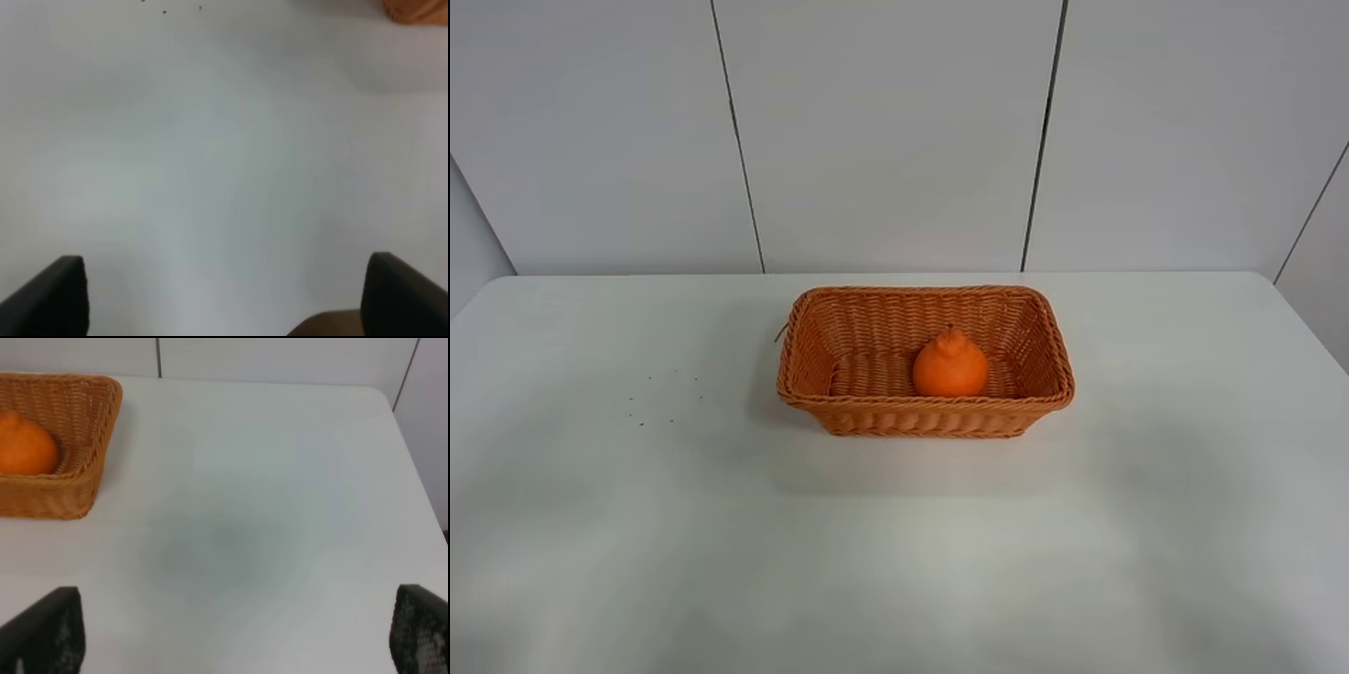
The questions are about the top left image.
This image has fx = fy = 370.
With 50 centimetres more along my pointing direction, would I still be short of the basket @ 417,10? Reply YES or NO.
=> NO
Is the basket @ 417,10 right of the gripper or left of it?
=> Right
